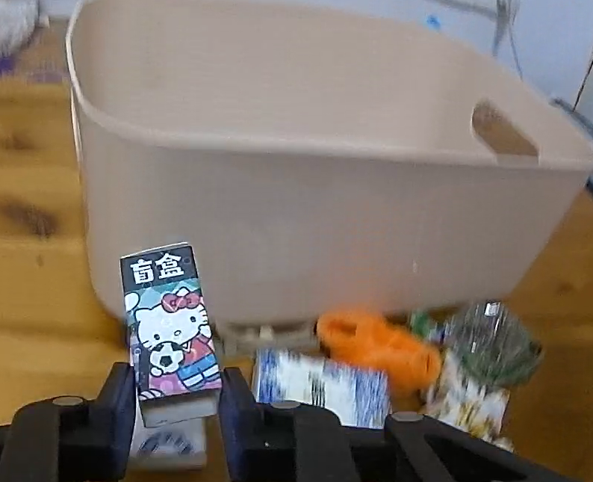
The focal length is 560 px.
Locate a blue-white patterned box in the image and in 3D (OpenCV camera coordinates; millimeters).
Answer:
(320, 388), at (12, 66, 245)

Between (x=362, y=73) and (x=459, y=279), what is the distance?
7.78 inches

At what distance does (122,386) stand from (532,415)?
25.7cm

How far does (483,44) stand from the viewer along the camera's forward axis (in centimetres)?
80.3

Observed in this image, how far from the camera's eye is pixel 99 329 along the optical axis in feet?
0.870

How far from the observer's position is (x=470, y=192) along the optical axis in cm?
25.2

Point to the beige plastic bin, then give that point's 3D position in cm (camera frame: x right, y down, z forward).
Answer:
[298,161], at (0.1, -3.0, 20.8)

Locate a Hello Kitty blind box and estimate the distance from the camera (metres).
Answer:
[172,330], 0.150 metres

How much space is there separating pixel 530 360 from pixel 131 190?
0.238 meters

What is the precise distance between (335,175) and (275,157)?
0.092 feet

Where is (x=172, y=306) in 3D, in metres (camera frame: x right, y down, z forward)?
(-0.035, 0.019, 0.156)

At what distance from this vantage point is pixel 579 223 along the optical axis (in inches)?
19.48

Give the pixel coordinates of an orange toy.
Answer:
(376, 344)

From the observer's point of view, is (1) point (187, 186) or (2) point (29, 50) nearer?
(1) point (187, 186)

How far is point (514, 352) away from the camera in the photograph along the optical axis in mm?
288

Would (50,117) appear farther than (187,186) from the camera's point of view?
Yes

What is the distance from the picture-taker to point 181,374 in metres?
0.141

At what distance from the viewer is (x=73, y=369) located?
0.242m

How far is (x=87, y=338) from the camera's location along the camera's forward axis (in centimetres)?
25.9

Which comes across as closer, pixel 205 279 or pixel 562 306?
pixel 205 279

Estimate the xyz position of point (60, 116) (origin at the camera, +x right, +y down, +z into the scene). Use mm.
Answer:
(-188, -102, 414)
